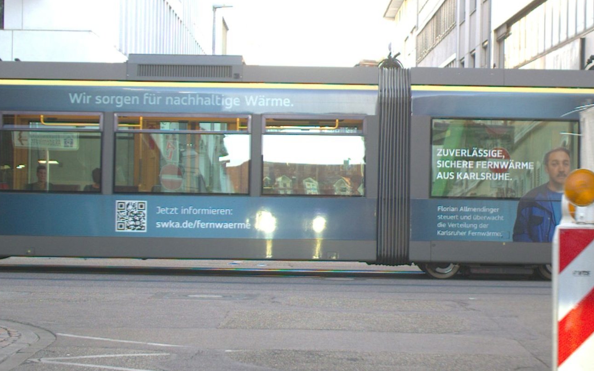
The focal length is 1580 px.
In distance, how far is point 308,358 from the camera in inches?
540

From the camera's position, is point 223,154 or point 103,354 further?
point 223,154

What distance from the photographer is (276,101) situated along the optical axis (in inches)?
966

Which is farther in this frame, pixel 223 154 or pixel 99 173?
pixel 223 154

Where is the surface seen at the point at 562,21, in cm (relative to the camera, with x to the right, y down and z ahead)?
(740, -454, 4410)

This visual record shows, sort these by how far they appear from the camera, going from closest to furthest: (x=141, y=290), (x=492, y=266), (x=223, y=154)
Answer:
(x=141, y=290)
(x=492, y=266)
(x=223, y=154)

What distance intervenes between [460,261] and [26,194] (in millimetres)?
6796

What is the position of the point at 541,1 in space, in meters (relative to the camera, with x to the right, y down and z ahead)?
(7.24, -5.42, 46.96)

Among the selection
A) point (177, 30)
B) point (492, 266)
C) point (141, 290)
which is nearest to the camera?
point (141, 290)

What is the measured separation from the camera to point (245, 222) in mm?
24471

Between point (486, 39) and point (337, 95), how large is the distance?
3911 centimetres

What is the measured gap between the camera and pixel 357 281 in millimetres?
24626

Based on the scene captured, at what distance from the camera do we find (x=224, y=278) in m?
25.2

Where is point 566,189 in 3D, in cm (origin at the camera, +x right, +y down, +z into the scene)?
(414, 6, 2428)

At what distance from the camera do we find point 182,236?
24496 millimetres

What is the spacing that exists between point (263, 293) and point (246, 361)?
29.1 ft

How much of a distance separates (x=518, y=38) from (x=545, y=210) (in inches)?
1133

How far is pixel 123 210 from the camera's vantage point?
80.3 ft

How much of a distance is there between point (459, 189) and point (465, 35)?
1915 inches

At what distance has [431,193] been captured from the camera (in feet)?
80.3

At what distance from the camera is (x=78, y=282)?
937 inches

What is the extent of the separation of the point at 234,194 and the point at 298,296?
3457 millimetres

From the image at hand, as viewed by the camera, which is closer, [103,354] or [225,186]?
[103,354]
